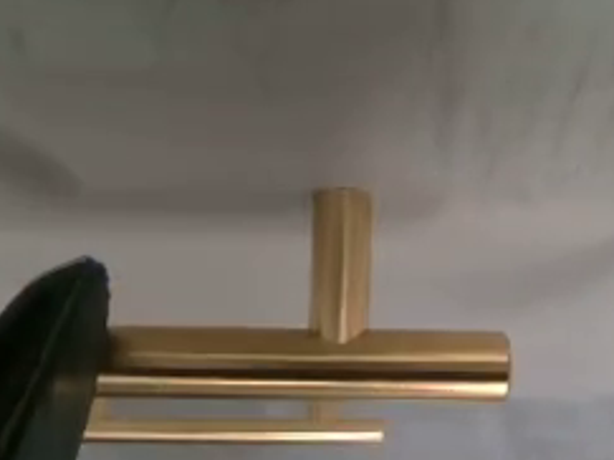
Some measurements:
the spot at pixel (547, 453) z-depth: 497 millimetres
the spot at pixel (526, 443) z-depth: 499 millimetres
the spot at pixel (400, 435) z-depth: 499 millimetres
